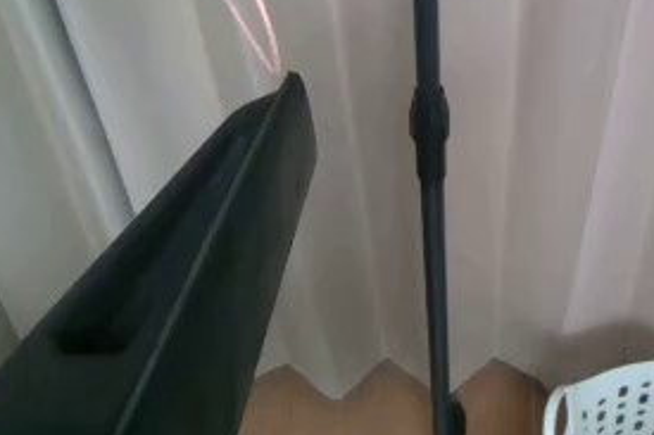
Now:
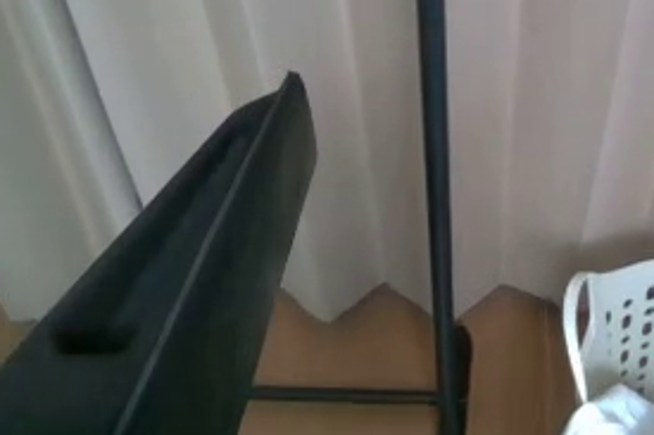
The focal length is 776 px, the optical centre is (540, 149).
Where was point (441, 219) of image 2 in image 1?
[439, 354]
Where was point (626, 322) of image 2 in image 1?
[601, 416]
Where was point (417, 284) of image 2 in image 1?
[415, 354]
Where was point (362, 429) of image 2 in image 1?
out of view
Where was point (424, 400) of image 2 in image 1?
out of view
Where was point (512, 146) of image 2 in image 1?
[501, 248]
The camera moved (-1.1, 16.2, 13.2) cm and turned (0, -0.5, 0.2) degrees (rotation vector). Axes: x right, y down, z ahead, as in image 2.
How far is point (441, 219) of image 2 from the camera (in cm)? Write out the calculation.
Same point in image 1: (439, 354)
Lens distortion: small
Corrected for the turn = (439, 354) rotated by (0, 0.5, -0.2) degrees = (447, 354)
Shift in y = 354 - 219 = 135 px
Pixels from centre = 354 - 149 = 205 px
Depth = (focal length × move down - pixels from centre × move ahead) / shift = (776 × 16.2 - 205 × 13.2) / 135 = (12571.2 - 2706) / 135 = 9865.2 / 135 = 73.1 cm
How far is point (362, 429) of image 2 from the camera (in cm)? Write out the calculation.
Same point in image 1: out of view, so can't triangulate
Depth by eye ≈ 110.6 cm
